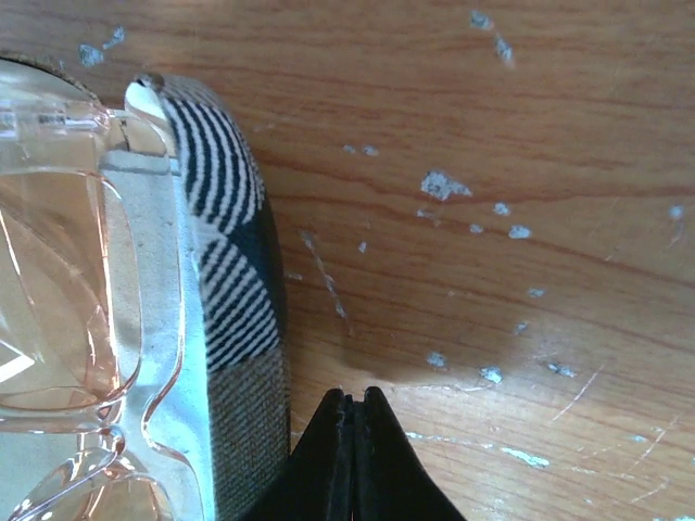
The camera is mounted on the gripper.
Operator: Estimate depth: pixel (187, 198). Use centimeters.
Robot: 6.7 cm
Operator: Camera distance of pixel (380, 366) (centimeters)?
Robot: 10.2 cm
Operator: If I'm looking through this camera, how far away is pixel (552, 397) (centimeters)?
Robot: 9.1 cm
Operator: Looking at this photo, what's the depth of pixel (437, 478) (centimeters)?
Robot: 11.2 cm
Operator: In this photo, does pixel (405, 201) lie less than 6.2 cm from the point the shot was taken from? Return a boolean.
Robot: False
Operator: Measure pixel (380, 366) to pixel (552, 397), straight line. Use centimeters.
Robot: 3.8 cm
